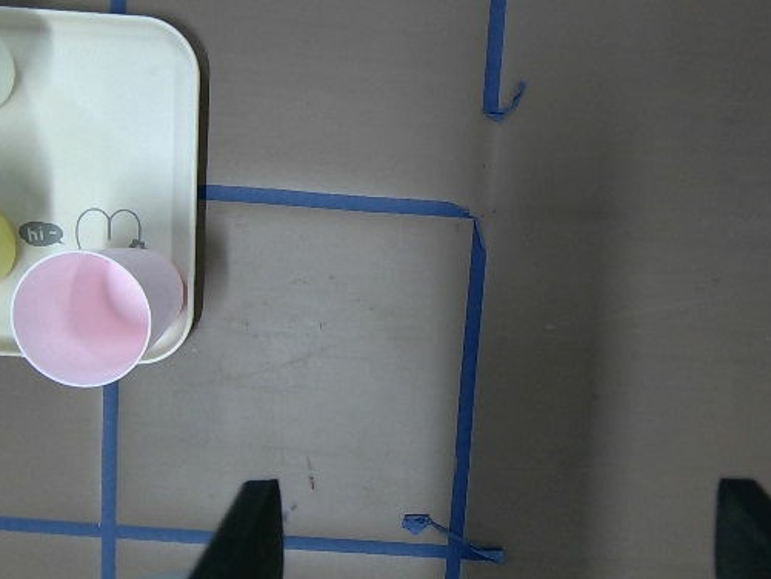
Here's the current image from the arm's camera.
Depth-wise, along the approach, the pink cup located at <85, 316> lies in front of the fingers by 28.0 cm.
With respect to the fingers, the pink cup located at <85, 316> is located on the left.
